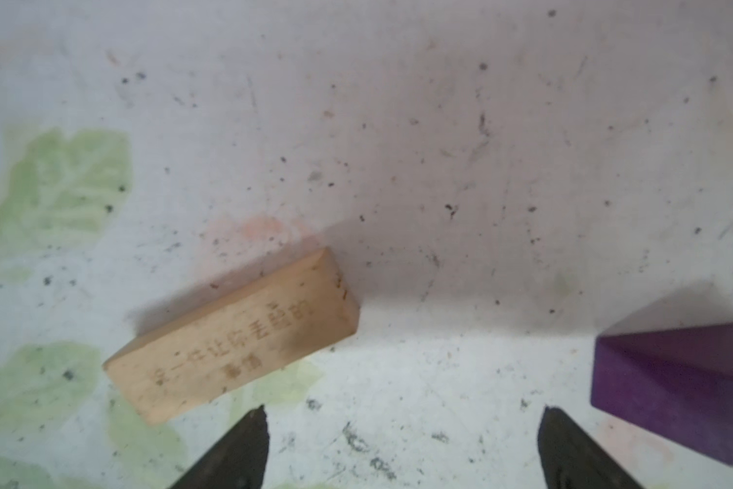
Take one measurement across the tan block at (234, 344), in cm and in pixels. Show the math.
Real size ≈ 2.6 cm
Edge pixels: (214, 302), (251, 380)
Apparent size = √((251 - 214)² + (380 - 302)²) = 86 px
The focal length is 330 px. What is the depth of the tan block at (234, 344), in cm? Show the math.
Distance = focal length · real size / apparent size = 330 · 2.6 / 86 = 10.0 cm
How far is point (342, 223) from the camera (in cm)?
10.7
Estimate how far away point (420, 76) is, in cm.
9.6
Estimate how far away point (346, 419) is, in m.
0.13
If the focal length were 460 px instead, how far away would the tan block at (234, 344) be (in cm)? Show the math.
Distance = focal length · real size / apparent size = 460 · 2.6 / 86 = 13.9 cm
